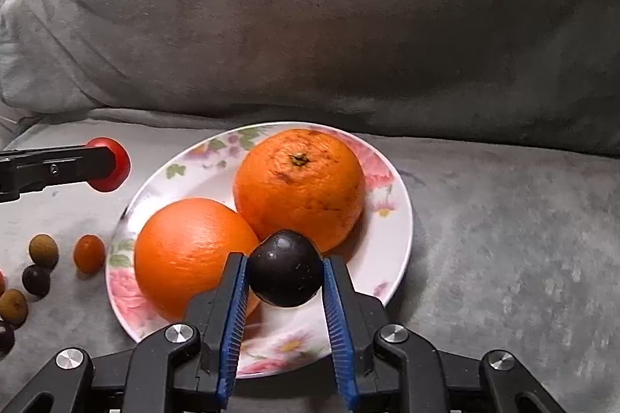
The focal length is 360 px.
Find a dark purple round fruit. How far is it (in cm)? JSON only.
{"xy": [285, 276], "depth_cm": 11.2}
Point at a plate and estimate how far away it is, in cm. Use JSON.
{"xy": [397, 208], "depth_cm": 18.5}
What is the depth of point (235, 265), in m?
0.112
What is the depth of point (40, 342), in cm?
18.7
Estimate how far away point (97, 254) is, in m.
0.228
